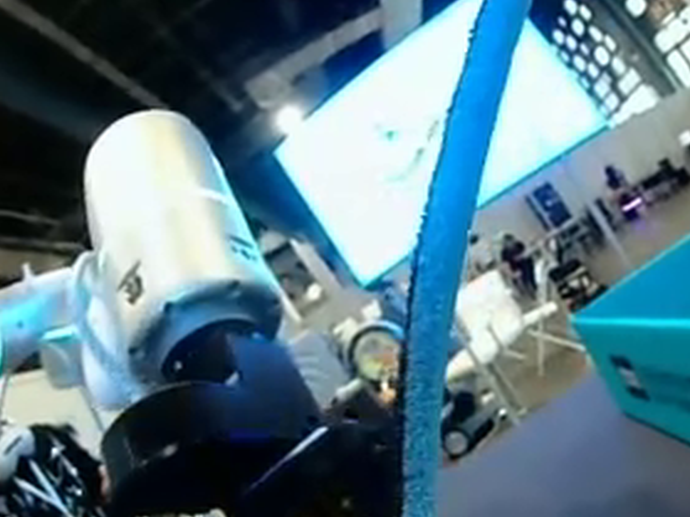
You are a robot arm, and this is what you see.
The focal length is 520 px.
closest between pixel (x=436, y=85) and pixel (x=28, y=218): pixel (x=436, y=85)
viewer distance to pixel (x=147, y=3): 454 cm
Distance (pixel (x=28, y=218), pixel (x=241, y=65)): 305 cm
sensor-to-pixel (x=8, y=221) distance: 533 cm
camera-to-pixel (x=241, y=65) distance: 579 cm
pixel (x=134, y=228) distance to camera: 28 cm
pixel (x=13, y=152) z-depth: 480 cm
